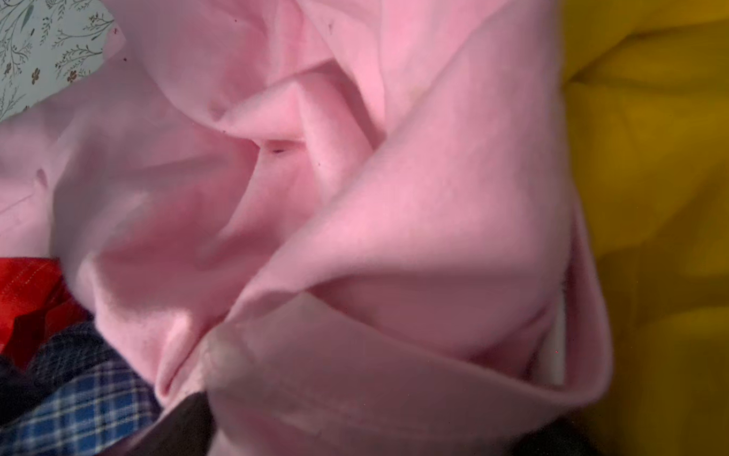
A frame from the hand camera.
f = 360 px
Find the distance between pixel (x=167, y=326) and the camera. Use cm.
approx. 11.9 centimeters
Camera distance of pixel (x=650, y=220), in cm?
approx. 8.7 centimeters
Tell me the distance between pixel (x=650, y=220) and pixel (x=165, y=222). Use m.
approx. 0.154 meters
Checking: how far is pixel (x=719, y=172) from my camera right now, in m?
approx. 0.081 meters
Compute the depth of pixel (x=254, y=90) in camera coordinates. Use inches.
approx. 6.5 inches
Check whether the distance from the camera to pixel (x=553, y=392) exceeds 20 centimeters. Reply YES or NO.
NO
